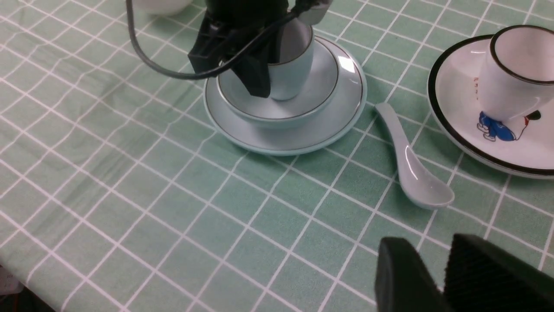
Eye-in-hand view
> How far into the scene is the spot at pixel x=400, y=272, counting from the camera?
Approximately 92 millimetres
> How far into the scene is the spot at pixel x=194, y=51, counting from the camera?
Approximately 312 millimetres
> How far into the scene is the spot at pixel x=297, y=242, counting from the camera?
Approximately 364 millimetres
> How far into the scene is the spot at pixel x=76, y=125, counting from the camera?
Approximately 454 millimetres
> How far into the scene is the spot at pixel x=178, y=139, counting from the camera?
Approximately 435 millimetres
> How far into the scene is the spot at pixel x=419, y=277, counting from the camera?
Approximately 90 millimetres
